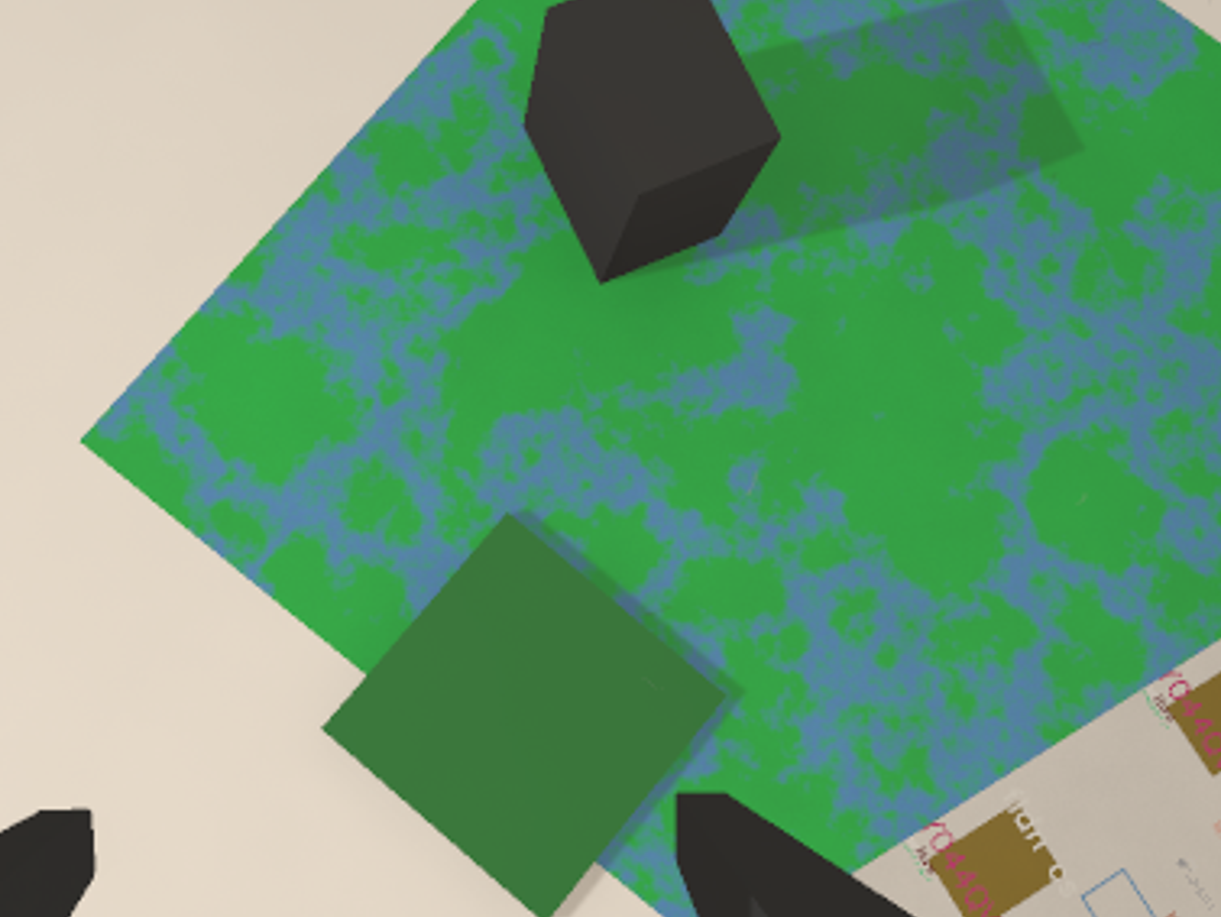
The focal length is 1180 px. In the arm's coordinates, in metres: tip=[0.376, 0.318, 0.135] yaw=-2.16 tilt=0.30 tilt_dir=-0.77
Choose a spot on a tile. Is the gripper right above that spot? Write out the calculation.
Tile: pixel (526, 717)
Spot straight below the gripper: (391, 793)
Gap right in the picture ≈ 0.029 m
Gap up in the picture ≈ 0.016 m
Picture right, in the arm's axes = (cos(yaw), sin(yaw)) = (cos(-2.16), sin(-2.16)) = (-0.556, -0.831)
Picture up, in the arm's axes = (-sin(yaw), cos(yaw)) = (0.831, -0.556)
Move = gap right · picture right + gap up · picture up = 0.029 · (-0.556, -0.831) + 0.016 · (0.831, -0.556) = (-0.003, -0.033) m
Goal = tip + move = (0.376, 0.318) + (-0.003, -0.033) = (0.373, 0.285) m
Length of the move = √((-0.003)² + (-0.033)²) = 0.033 m
Lined up (within 0.02 m)? 0.033 ≥ 0.02, so no
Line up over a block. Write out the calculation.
Block: pixel (646, 118)
Spot straight below the gripper: (391, 793)
Gap right in the picture ≈ 0.051 m
Gap up in the picture ≈ 0.132 m
Picture right, in the arm's axes = (cos(yaw), sin(yaw)) = (cos(-2.16), sin(-2.16)) = (-0.556, -0.831)
Picture up, in the arm's axes = (-sin(yaw), cos(yaw)) = (0.831, -0.556)
Move = gap right · picture right + gap up · picture up = 0.051 · (-0.556, -0.831) + 0.132 · (0.831, -0.556) = (0.081, -0.116) m
Goal = tip + move = (0.376, 0.318) + (0.081, -0.116) = (0.457, 0.202) m
Length of the move = √(0.081² + (-0.116)²) = 0.141 m
Lined up already (within 0.02 m)? 0.141 ≥ 0.02, so no
